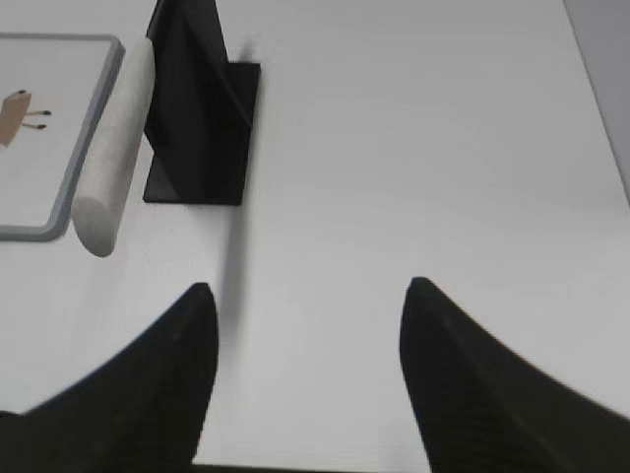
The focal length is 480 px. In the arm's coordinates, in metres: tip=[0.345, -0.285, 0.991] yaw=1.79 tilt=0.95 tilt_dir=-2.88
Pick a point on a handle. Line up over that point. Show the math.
Handle: at (114, 158)
Where the gripper would land: (329, 427)
Offset right in the picture ≈ -0.096 m
Offset up in the picture ≈ 0.103 m
Picture right, in the arm's axes = (cos(yaw), sin(yaw)) = (cos(1.79), sin(1.79)) = (-0.217, 0.976)
Picture up, in the arm's axes = (-sin(yaw), cos(yaw)) = (-0.976, -0.217)
Move = offset right * picture right + offset up * picture up = -0.096 * (-0.217, 0.976) + 0.103 * (-0.976, -0.217) = (-0.080, -0.116) m
New position = tip + move = (0.345, -0.285) + (-0.080, -0.116) = (0.265, -0.401) m
Length of the move = sqrt((-0.080)^2 + (-0.116)^2) = 0.141 m
Lined up before the move (within 0.02 m)? 0.141 >= 0.02, so no
